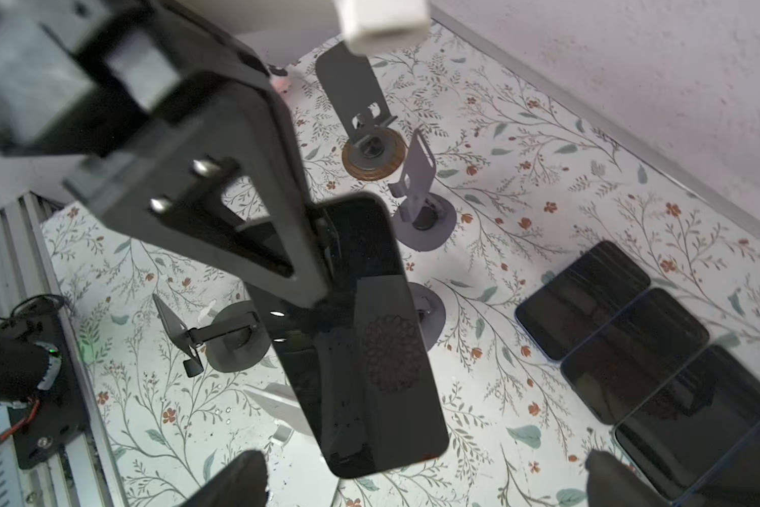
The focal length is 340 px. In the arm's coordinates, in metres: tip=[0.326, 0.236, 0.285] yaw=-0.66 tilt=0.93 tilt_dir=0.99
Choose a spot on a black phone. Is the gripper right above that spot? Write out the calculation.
Black phone: pixel (604, 280)
Going straight down, the gripper lands at: (453, 460)
Offset right in the image ≈ 0.177 m
Offset up in the image ≈ 0.169 m
Image right, in the arm's axes = (cos(yaw), sin(yaw)) = (cos(-0.66), sin(-0.66)) = (0.790, -0.613)
Image up, in the arm's axes = (-sin(yaw), cos(yaw)) = (0.613, 0.790)
Move = offset right × image right + offset up × image up = 0.177 × (0.790, -0.613) + 0.169 × (0.613, 0.790) = (0.243, 0.025) m
Target = tip + move = (0.326, 0.236) + (0.243, 0.025) = (0.569, 0.261) m
Distance to move = √(0.243² + 0.025²) = 0.244 m
Lined up (within 0.02 m)? 0.244 ≥ 0.02, so no
